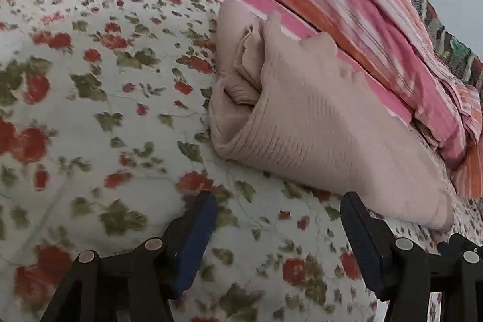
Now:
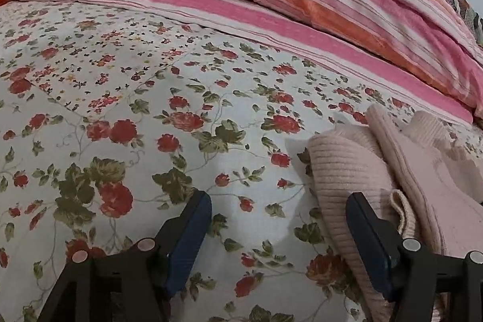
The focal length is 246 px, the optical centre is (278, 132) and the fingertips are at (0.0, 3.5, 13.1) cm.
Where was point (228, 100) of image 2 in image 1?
[155, 34]
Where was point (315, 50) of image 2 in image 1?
[260, 13]
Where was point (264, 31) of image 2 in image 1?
out of view
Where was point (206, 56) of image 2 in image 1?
out of view
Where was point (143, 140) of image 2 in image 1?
[73, 49]
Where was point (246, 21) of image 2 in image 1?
out of view
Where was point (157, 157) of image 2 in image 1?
[80, 63]
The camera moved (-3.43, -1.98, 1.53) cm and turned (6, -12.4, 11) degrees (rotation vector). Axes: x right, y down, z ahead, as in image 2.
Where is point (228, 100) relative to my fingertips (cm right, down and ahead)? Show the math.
Match in image 1: (155, 34)
Lens distortion: too large to triangulate
Depth by eye: about 17.9 cm
Right of the camera = (x - centre x) * depth / focal length = (228 - 278) * 17.9 / 246 = -3.6 cm
Down from the camera = (y - centre y) * depth / focal length = (100 - 132) * 17.9 / 246 = -2.3 cm
From the fingertips = (right, down, depth) - fingertips = (-3.6, -2.3, 17.9) - (0.0, 3.5, 13.1) = (-3.6, -5.8, 4.8) cm
Between the fingers? no
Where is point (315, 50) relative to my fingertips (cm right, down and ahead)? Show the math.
Match in image 1: (260, 13)
Lens distortion: too large to triangulate
Depth by eye: about 33.2 cm
Right of the camera: about 5.3 cm
Down from the camera: about -11.7 cm
From the fingertips = (right, down, depth) - fingertips = (5.3, -11.7, 33.2) - (0.0, 3.5, 13.1) = (5.3, -15.2, 20.1) cm
Between the fingers? no
